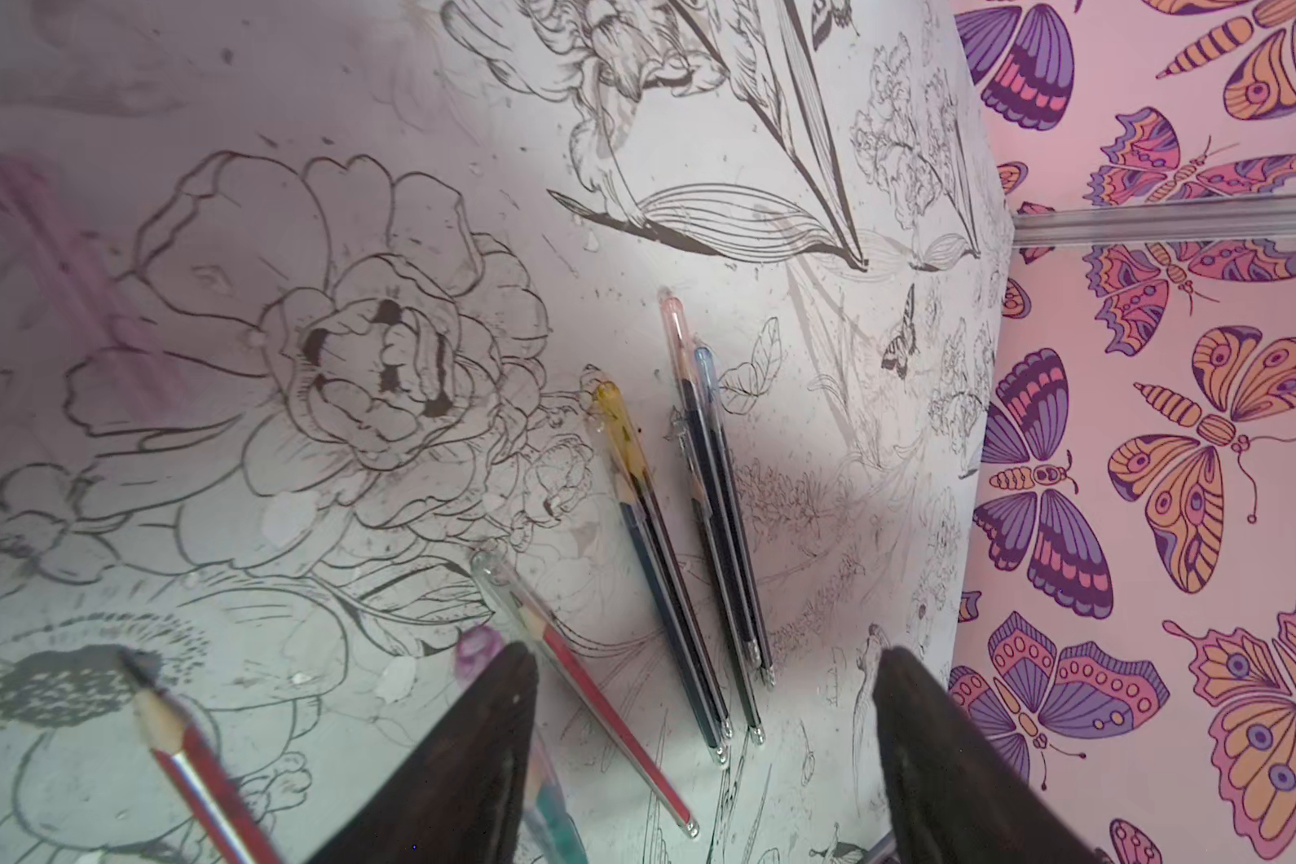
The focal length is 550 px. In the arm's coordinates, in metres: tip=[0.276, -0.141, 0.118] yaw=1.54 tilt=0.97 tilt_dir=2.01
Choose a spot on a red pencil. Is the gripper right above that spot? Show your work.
Red pencil: pixel (179, 750)
Going straight down, the gripper lands at: (416, 528)
Offset right in the picture ≈ -0.053 m
Offset up in the picture ≈ -0.031 m
Picture right, in the arm's axes = (cos(yaw), sin(yaw)) = (cos(1.54), sin(1.54)) = (0.031, 1.000)
Picture up, in the arm's axes = (-sin(yaw), cos(yaw)) = (-1.000, 0.031)
Move = offset right * picture right + offset up * picture up = -0.053 * (0.031, 1.000) + (-0.031) * (-1.000, 0.031) = (0.029, -0.054) m
New position = tip + move = (0.276, -0.141) + (0.029, -0.054) = (0.305, -0.195) m
Distance to move = sqrt(0.029^2 + (-0.054)^2) = 0.061 m
Lined up (within 0.02 m)? 0.061 >= 0.02, so no
